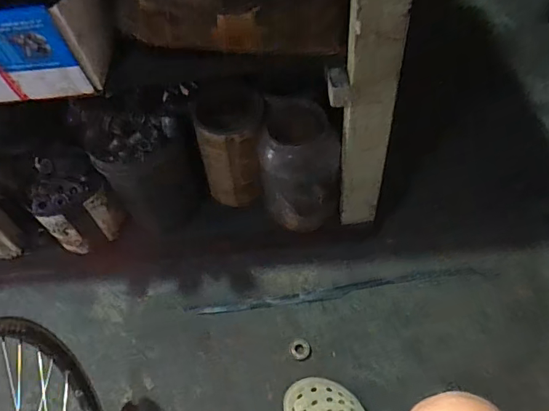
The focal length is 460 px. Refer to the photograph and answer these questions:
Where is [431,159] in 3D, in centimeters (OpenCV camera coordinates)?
(44.3, -12.9, 128.7)

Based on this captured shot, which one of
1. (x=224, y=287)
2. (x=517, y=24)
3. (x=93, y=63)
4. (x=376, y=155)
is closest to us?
(x=93, y=63)

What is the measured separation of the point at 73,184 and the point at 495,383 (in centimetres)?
85.2

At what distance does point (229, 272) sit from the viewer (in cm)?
99.6

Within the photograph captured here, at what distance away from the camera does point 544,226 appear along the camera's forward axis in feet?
3.360

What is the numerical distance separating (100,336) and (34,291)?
0.607 ft

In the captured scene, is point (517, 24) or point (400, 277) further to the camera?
point (517, 24)

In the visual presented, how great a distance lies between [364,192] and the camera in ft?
2.759

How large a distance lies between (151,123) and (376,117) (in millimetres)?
375

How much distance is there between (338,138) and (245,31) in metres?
0.260

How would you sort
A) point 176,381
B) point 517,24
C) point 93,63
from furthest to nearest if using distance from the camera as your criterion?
point 517,24 > point 176,381 > point 93,63

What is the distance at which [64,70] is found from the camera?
25.22 inches

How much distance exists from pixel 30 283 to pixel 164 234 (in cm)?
31.4

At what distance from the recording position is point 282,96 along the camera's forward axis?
2.537 ft

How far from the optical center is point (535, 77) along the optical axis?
1335mm

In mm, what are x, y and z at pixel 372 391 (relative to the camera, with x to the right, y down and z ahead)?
(181, 342, 842)

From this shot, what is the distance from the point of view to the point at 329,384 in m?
0.804

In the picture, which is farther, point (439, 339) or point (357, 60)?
point (439, 339)

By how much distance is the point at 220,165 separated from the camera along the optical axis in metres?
0.856

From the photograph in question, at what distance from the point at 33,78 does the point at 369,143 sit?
19.98 inches

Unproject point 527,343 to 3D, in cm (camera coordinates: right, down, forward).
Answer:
(47.0, 25.7, 85.0)

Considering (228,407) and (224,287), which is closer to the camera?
(228,407)

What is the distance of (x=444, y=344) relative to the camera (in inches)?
34.56
